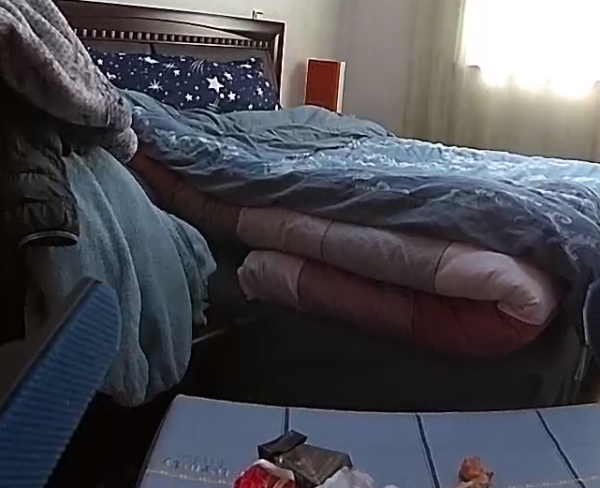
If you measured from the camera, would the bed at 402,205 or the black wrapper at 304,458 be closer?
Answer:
the black wrapper
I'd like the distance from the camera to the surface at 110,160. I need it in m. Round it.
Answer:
0.91 m
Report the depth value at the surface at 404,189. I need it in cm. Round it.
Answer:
92 cm
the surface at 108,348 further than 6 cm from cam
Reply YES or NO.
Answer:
YES
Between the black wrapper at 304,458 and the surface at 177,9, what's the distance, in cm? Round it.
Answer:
241 cm
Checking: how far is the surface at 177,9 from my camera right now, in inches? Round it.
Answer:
99 in
